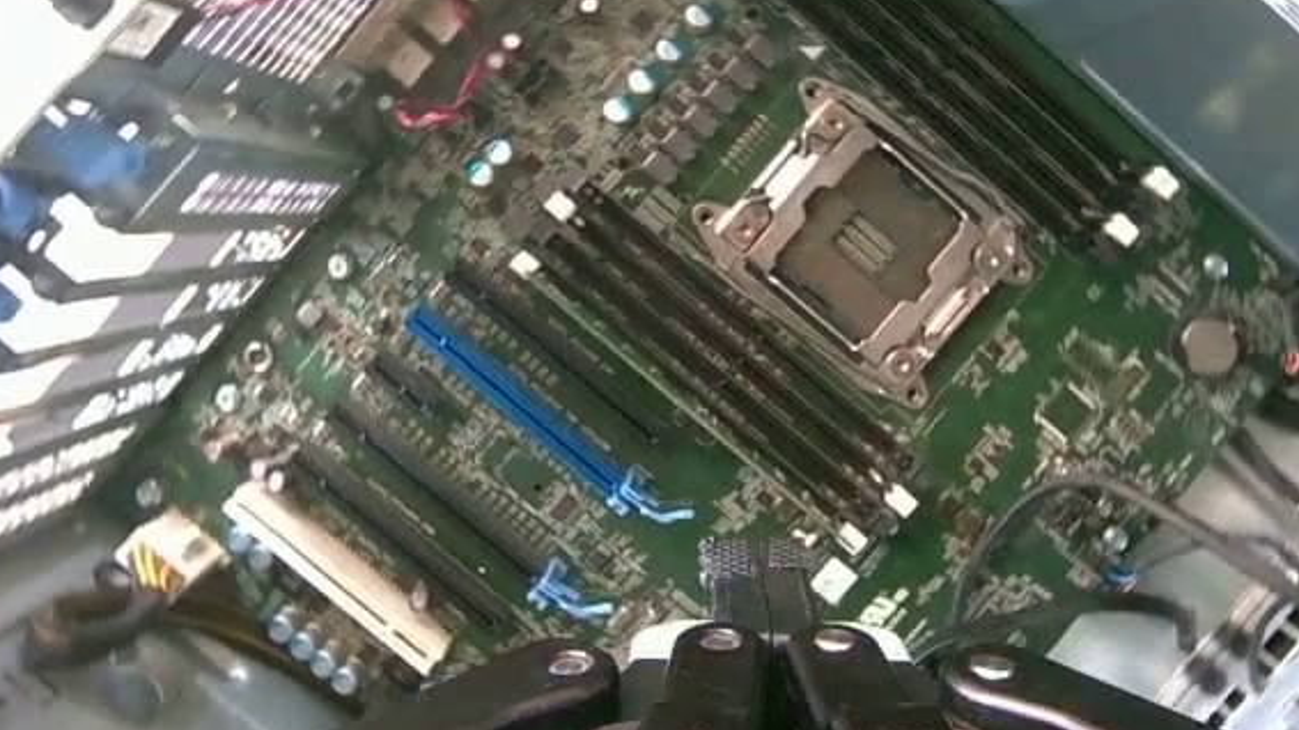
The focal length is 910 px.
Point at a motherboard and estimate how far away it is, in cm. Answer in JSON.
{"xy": [772, 249], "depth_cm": 30.3}
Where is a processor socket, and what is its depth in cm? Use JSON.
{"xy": [864, 242], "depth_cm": 31.2}
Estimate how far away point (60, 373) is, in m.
0.223
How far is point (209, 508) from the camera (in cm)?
30.8
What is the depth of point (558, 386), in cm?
31.0
